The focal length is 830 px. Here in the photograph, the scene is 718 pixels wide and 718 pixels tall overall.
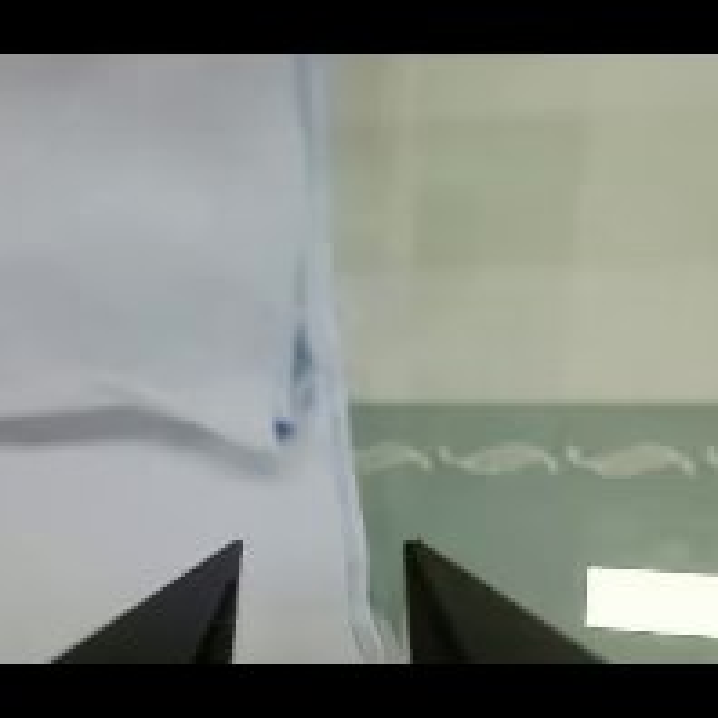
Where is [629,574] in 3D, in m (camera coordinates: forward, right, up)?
(0.259, 0.084, -0.067)

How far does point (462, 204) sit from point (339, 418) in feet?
0.24

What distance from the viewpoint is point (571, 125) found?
207mm

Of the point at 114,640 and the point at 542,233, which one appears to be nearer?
the point at 114,640

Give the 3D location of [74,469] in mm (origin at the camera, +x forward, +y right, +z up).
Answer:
(275, -96, -37)

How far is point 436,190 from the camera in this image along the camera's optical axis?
21.8cm

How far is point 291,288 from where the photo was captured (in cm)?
23.6

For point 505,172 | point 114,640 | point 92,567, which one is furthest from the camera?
point 92,567

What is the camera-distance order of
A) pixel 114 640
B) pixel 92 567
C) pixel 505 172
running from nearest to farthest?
pixel 114 640 → pixel 505 172 → pixel 92 567

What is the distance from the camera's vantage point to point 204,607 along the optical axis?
0.497 ft

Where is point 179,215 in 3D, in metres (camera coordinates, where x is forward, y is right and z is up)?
(0.232, -0.050, 0.040)

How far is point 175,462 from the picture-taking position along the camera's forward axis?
0.878 feet

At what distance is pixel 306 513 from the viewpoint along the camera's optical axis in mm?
268

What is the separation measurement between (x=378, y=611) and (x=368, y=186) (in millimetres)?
144

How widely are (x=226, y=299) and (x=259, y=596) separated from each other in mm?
110

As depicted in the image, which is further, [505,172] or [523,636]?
[505,172]

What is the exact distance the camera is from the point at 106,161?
0.748ft

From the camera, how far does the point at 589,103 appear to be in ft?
0.67

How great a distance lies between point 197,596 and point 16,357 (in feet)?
0.45

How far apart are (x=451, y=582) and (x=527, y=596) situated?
0.368ft

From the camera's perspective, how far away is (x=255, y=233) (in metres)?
0.23

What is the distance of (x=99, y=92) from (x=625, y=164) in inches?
5.33
